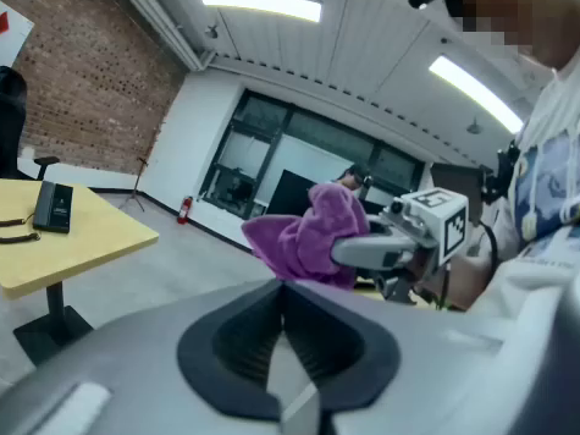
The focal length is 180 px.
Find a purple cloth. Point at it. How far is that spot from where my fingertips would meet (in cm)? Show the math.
Where the fingertips would meet: pixel (290, 276), depth ≈ 11.0 cm
Purple cloth: pixel (291, 244), depth ≈ 19.6 cm
Forward = object depth − fingertip depth = 19.6 − 11.0 = 8.6 cm
Right of the fingertips ≈ 0.7 cm
Down from the fingertips ≈ 0.5 cm
Total distance = √(forward² + right² + down²) = √(8.6² + 0.7² + 0.5²) = 8.6 cm
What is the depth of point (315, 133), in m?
2.92
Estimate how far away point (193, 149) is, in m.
2.77
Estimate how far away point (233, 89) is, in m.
2.75
